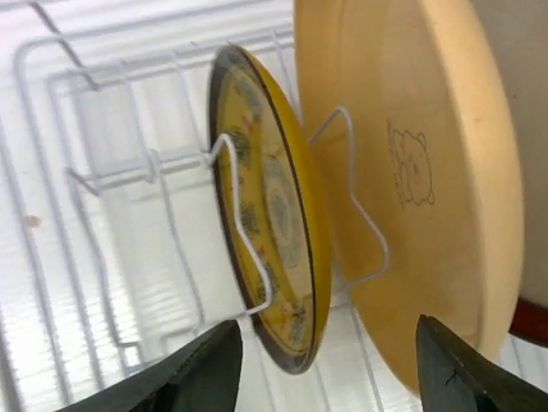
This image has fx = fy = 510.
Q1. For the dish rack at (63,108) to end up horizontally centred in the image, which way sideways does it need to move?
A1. right

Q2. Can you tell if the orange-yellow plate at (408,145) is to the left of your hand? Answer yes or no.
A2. no

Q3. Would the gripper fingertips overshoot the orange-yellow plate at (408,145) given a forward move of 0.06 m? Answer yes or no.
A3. no

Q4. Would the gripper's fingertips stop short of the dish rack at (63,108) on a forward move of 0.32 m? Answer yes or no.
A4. no

